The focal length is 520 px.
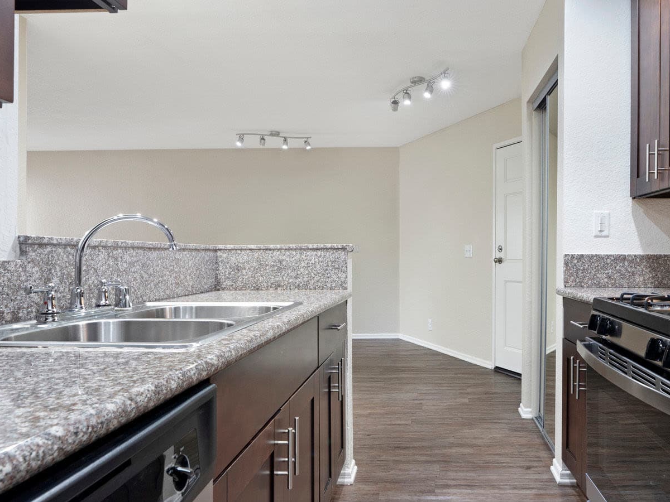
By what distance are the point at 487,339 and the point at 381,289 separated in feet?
6.21

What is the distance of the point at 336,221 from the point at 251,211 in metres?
1.03

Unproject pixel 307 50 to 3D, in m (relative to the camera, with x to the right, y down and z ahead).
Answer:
(-0.16, -1.26, 3.33)

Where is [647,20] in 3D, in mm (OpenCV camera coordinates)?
(1210, -899, 1840)

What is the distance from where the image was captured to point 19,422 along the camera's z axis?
531 mm

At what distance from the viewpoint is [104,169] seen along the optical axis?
6723 millimetres

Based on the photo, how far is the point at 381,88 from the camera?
157 inches

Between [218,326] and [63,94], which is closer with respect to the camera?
[218,326]

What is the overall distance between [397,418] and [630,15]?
2.44 m

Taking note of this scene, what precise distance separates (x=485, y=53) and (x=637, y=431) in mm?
2640

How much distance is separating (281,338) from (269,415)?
0.58 ft

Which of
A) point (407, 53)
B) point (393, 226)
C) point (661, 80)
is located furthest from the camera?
point (393, 226)

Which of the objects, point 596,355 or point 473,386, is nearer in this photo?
point 596,355

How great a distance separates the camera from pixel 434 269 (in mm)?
5295

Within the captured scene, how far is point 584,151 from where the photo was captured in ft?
6.71

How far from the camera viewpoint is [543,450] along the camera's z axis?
8.06 feet

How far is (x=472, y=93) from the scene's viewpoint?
13.0 feet

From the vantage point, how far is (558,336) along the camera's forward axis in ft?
6.95

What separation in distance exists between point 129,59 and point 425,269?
3274 mm

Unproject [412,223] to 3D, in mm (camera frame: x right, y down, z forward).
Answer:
(884, -304, 5741)

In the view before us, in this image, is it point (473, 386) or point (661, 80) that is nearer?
point (661, 80)

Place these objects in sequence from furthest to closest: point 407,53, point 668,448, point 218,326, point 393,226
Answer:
1. point 393,226
2. point 407,53
3. point 218,326
4. point 668,448

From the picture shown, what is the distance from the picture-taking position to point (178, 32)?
3.16 metres
